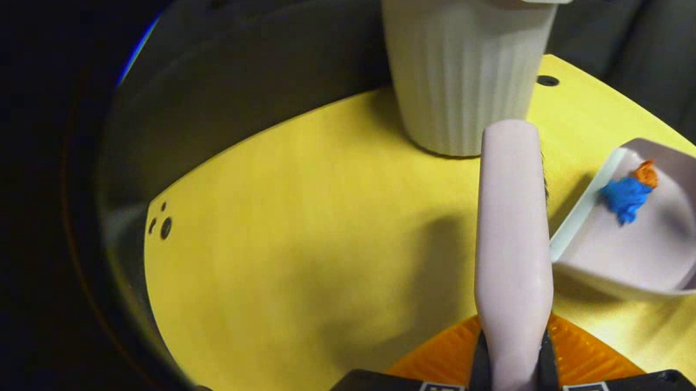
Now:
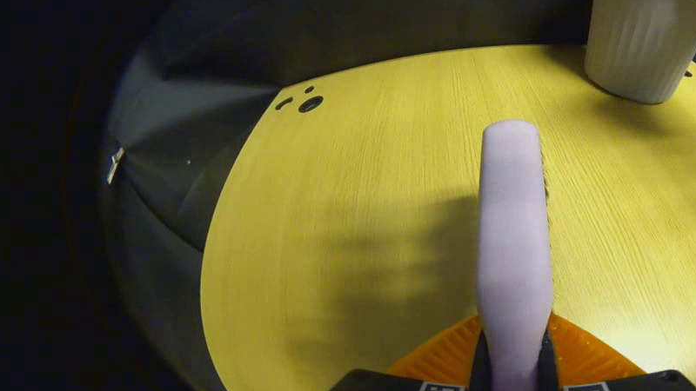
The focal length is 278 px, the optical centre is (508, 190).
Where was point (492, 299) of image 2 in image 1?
moved
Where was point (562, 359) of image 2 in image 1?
on the gripper
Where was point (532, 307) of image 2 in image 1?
moved
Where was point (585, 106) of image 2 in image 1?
hidden
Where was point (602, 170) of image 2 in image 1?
hidden
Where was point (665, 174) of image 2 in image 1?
hidden
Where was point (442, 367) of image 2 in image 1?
on the gripper
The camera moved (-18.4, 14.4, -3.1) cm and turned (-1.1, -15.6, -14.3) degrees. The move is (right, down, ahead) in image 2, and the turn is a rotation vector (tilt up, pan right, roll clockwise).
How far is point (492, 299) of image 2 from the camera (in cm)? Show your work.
In image 1: it moved, so can't triangulate
Depth by eye ≈ 10.8 cm
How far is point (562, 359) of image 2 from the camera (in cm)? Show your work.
In image 1: it moves with the camera, so can't triangulate
Depth by eye ≈ 9.5 cm
